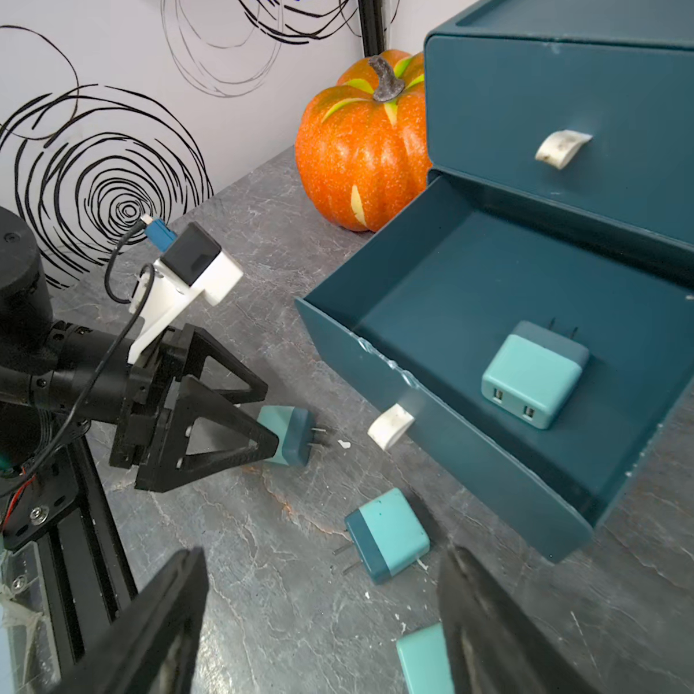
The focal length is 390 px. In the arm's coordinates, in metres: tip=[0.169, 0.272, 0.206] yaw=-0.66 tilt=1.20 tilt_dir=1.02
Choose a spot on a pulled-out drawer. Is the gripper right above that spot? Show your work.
Pulled-out drawer: pixel (438, 287)
Going straight down, the gripper lands at: (397, 651)
Offset right in the picture ≈ 0.062 m
Offset up in the picture ≈ 0.206 m
Picture right, in the arm's axes = (cos(yaw), sin(yaw)) = (cos(-0.66), sin(-0.66)) = (0.790, -0.613)
Picture up, in the arm's axes = (-sin(yaw), cos(yaw)) = (0.613, 0.790)
Move = offset right × picture right + offset up × picture up = 0.062 × (0.790, -0.613) + 0.206 × (0.613, 0.790) = (0.175, 0.125) m
Target = tip + move = (0.169, 0.272) + (0.175, 0.125) = (0.344, 0.397) m
Length of the move = √(0.175² + 0.125²) = 0.215 m
Lined up (within 0.02 m)? 0.215 ≥ 0.02, so no
